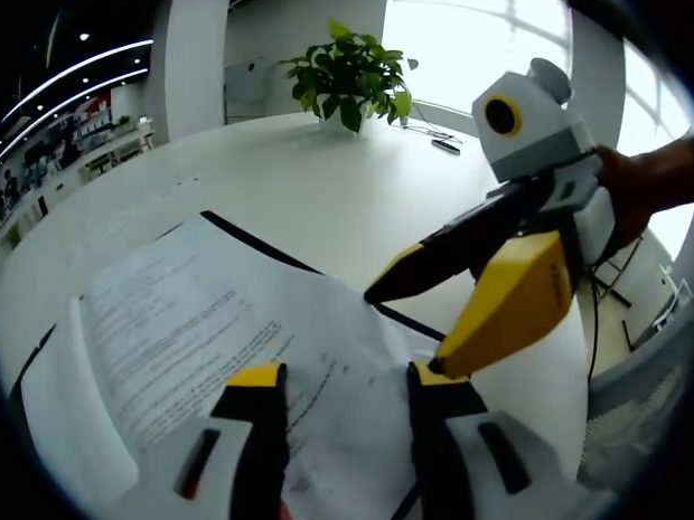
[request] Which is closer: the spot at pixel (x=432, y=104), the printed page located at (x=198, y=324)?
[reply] the printed page located at (x=198, y=324)
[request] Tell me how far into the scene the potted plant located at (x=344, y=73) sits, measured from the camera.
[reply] 18.5in
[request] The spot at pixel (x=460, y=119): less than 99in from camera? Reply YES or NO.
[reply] YES
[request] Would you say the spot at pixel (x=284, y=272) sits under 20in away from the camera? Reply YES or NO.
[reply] YES
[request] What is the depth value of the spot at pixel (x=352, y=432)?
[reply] 3.7in
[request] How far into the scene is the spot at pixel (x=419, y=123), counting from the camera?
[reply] 48.0in
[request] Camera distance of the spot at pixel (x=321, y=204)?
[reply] 11.2in
